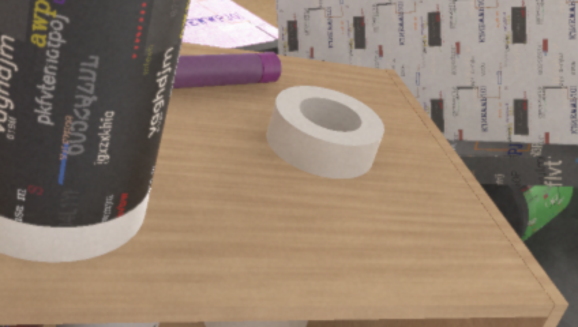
How far is the surface at column 367, row 218 from the surface at column 143, row 292, in cm?
=> about 11.1 centimeters
Of the surface at column 415, row 78 and the surface at column 346, row 318, which sits deeper in the scene?
=> the surface at column 415, row 78
how far behind the surface at column 143, row 292, depth-wise, is the surface at column 390, row 221, in cm?
=> about 7.3 centimeters
I need to know which is nearer the camera, the surface at column 213, row 127 or the surface at column 27, row 132.
=> the surface at column 27, row 132
Looking at this photo, what's the depth of the surface at column 367, row 218, in cm?
=> about 33.4 centimeters
How far is it from the surface at column 346, row 318 over to the surface at column 390, row 221, in cm?
=> about 6.4 centimeters
